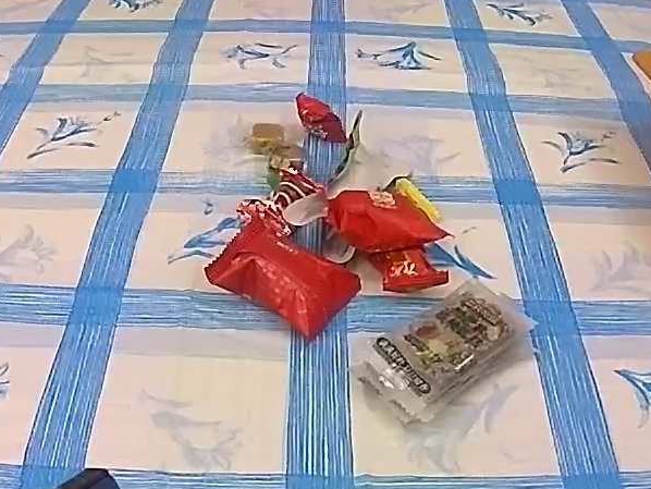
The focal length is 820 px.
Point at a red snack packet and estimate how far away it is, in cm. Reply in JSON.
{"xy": [261, 266], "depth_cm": 39.2}
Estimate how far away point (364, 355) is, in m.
0.363
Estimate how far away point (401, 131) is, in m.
0.540
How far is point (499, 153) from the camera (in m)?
0.531
